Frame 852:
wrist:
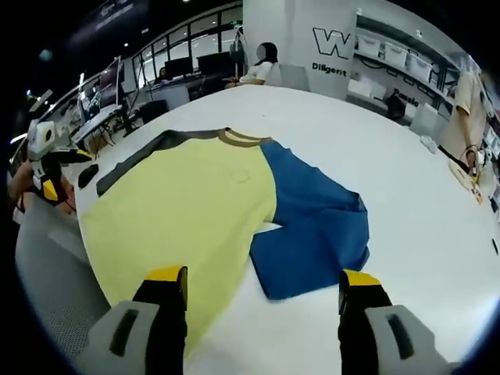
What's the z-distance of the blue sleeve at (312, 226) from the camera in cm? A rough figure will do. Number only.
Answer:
20
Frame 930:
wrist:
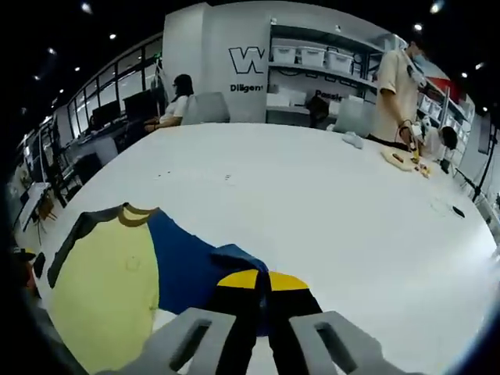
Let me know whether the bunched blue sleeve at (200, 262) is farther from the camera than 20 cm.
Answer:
Yes
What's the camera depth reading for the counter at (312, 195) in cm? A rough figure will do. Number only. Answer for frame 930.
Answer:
38
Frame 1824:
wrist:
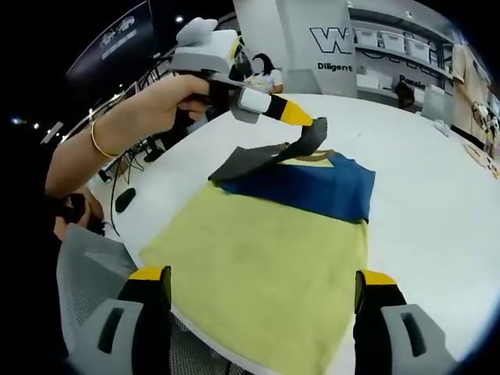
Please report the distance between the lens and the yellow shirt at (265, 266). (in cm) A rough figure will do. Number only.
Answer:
21
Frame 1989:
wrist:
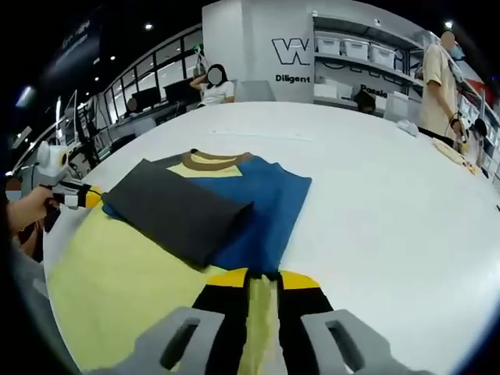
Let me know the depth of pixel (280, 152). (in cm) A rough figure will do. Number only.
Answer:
30
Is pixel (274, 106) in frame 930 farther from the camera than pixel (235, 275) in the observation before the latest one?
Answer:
Yes
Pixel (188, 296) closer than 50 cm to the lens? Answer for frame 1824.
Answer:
Yes
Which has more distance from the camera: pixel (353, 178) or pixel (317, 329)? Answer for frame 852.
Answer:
pixel (353, 178)
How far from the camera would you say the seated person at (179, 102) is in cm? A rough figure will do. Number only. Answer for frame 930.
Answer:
134
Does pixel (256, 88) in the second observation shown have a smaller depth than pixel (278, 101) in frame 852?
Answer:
No
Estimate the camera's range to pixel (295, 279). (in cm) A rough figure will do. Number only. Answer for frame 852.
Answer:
16
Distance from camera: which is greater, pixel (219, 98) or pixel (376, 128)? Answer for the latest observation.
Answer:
pixel (219, 98)
